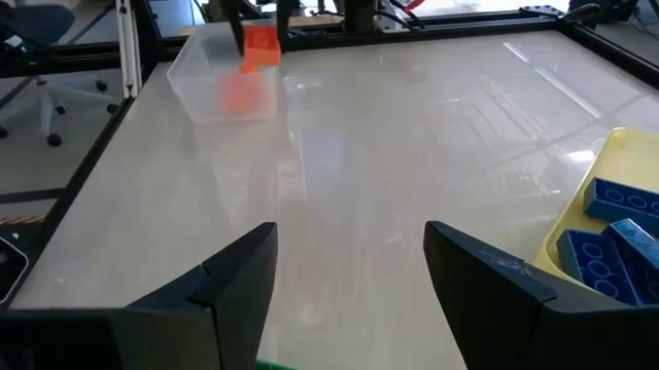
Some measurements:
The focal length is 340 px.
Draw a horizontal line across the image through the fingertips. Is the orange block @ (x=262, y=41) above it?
Yes.
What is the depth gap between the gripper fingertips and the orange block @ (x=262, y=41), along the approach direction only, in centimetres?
Still 22.3 cm.
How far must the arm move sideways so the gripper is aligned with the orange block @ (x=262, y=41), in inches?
2.7 in to the left to line up with the orange block @ (x=262, y=41).
